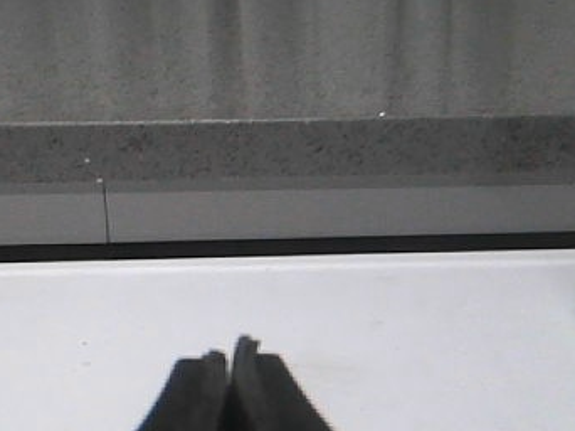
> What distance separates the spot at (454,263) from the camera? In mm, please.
536 mm
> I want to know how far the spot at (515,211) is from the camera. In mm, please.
539 mm
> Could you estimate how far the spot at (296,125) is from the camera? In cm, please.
49 cm
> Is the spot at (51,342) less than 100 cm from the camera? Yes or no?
Yes
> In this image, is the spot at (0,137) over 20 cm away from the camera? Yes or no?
Yes
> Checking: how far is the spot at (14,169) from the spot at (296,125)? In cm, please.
17 cm
